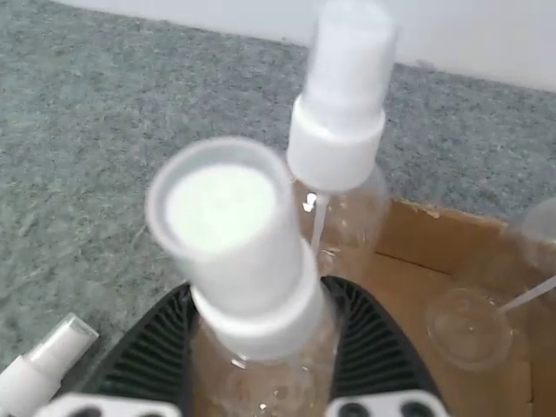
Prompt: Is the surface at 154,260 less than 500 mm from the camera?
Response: Yep.

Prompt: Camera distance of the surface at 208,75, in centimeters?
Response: 36.0 cm.

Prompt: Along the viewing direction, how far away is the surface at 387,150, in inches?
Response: 13.1 in.

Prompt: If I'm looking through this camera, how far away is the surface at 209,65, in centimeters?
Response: 36.6 cm.

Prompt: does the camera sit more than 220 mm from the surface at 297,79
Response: Yep.

